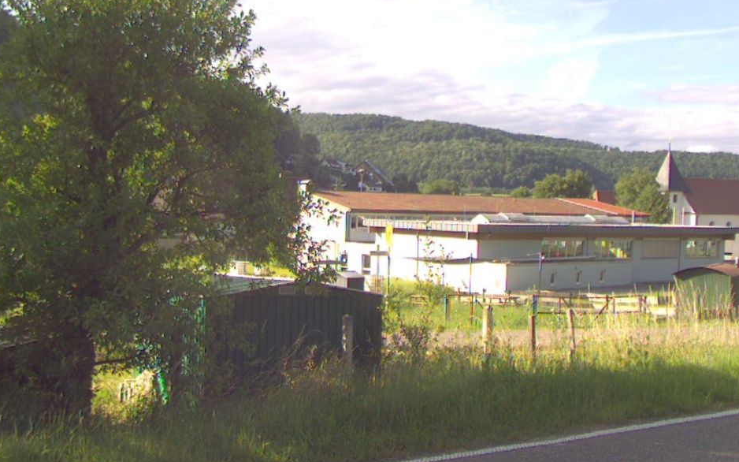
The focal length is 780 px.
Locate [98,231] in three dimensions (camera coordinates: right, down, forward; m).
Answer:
(-2.16, 0.00, 5.92)

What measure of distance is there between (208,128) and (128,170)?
1386 millimetres

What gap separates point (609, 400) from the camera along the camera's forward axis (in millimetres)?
7569

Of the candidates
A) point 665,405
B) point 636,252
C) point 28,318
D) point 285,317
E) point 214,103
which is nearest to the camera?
point 28,318

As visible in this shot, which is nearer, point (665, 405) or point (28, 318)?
point (28, 318)

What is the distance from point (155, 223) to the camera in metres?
6.55

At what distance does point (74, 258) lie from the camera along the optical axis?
627cm

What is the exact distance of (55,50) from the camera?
20.2ft

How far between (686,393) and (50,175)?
6.45m

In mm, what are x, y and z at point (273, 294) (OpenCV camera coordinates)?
(-1179, 739, 9282)

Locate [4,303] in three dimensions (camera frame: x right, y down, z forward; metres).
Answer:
(-3.57, 0.67, 7.17)

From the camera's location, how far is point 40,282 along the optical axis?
6.71 m

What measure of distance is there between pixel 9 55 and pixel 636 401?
651 centimetres

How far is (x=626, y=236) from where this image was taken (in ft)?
231

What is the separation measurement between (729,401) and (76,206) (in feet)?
21.5

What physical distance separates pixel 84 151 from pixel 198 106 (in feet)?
3.89

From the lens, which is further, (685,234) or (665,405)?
(685,234)

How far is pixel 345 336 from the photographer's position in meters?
8.90

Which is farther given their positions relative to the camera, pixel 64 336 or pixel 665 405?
pixel 665 405

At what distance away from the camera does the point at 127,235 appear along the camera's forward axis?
7.14 metres

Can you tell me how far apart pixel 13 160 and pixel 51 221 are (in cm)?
79

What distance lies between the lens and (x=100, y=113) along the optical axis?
274 inches

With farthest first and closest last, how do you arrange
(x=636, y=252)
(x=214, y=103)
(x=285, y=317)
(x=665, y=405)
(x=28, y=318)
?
(x=636, y=252)
(x=285, y=317)
(x=665, y=405)
(x=214, y=103)
(x=28, y=318)
